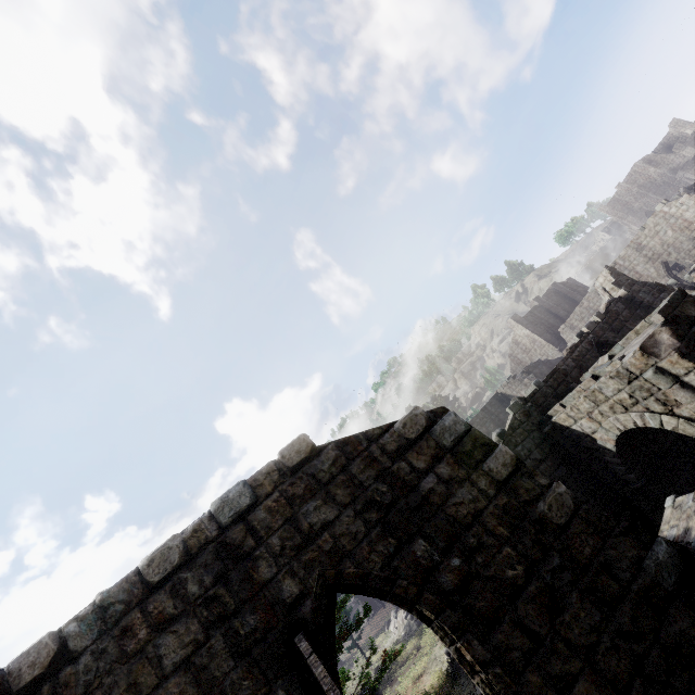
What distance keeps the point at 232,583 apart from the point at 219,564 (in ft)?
1.08

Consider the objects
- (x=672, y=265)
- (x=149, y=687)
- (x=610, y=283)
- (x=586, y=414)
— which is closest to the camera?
(x=149, y=687)

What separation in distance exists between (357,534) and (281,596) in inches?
51.1

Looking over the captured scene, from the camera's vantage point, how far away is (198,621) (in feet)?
15.2

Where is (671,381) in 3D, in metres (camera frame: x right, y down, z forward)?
(7.48, 0.79, 8.02)

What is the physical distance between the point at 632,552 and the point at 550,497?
3.95 ft

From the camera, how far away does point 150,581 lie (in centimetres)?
487

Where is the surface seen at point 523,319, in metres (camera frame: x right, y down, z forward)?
(21.15, -3.32, 41.66)

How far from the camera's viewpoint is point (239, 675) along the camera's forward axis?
14.2 ft

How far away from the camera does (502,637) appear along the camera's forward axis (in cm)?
450

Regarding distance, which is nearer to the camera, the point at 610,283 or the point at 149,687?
the point at 149,687

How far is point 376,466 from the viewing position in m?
5.74

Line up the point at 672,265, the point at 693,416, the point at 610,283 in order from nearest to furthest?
the point at 693,416 < the point at 610,283 < the point at 672,265

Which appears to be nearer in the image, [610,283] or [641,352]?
[641,352]

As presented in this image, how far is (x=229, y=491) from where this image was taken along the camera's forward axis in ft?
18.1

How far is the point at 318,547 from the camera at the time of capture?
5.10 metres

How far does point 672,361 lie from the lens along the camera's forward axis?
787cm

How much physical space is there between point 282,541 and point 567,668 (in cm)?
395

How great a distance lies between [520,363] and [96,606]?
4727cm

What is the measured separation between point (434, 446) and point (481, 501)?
3.45 feet

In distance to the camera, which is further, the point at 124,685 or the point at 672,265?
the point at 672,265

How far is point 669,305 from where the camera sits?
8406 millimetres

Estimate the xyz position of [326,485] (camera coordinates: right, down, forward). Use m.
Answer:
(-0.34, 2.22, 5.58)
